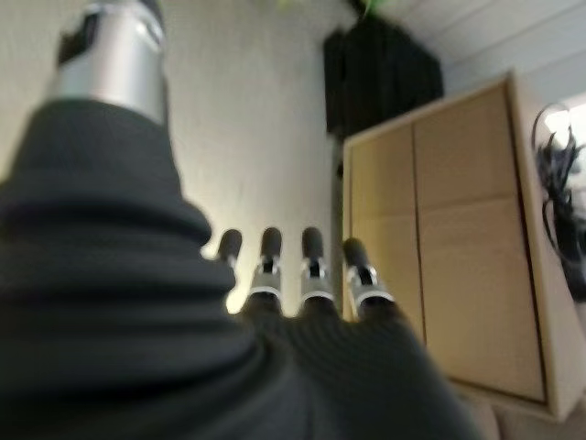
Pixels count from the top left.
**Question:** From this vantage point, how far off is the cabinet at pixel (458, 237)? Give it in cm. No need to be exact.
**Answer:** 34cm

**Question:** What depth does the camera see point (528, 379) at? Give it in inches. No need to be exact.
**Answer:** 11in

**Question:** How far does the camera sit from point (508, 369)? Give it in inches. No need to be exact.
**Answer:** 11in

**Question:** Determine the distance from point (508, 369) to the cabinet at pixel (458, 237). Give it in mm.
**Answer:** 149mm

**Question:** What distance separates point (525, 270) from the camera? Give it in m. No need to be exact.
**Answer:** 0.29m

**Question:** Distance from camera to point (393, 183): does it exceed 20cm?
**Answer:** yes

